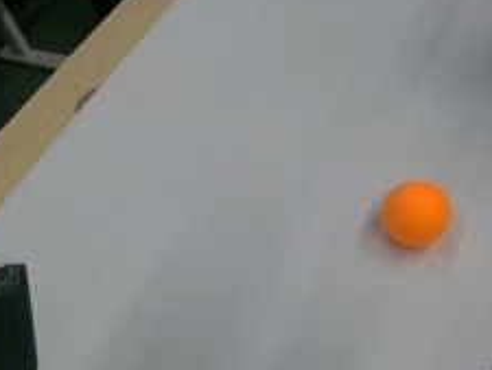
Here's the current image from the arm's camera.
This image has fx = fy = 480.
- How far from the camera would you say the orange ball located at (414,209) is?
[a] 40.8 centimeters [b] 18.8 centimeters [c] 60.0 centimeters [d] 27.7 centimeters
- d
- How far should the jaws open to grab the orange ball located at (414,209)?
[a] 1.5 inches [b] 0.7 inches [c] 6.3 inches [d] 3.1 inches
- a
